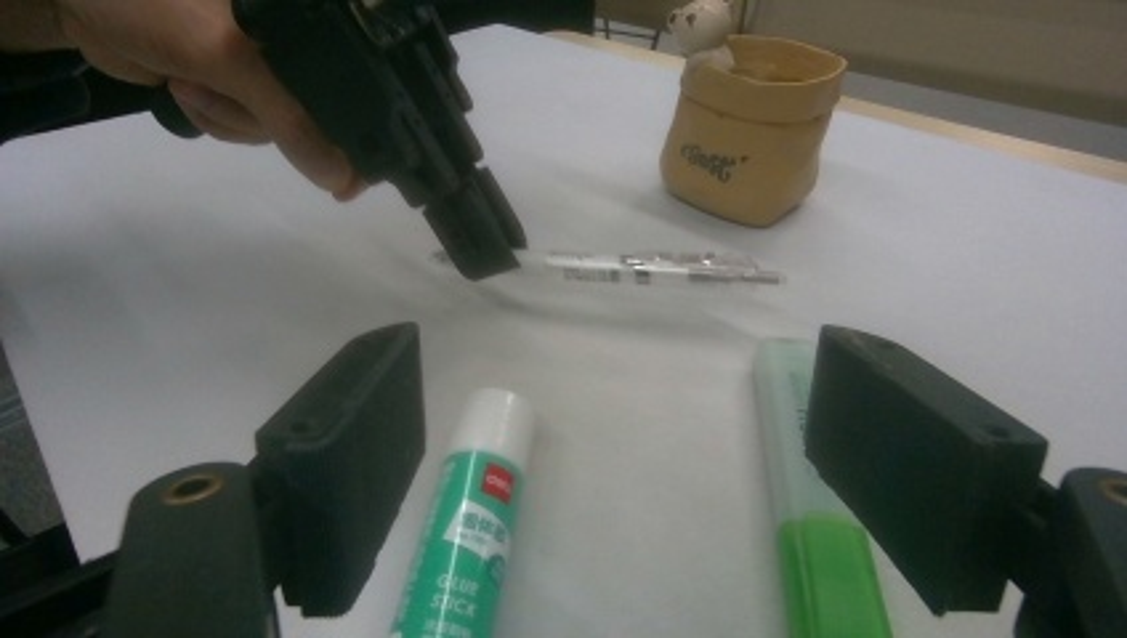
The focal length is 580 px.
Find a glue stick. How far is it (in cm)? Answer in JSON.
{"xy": [447, 604], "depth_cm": 13.6}
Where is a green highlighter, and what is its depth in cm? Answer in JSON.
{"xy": [830, 586], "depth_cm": 14.8}
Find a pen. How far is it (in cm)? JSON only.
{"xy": [655, 267], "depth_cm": 24.2}
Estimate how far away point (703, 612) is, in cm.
15.9
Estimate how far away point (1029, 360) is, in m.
0.230
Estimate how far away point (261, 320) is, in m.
0.258
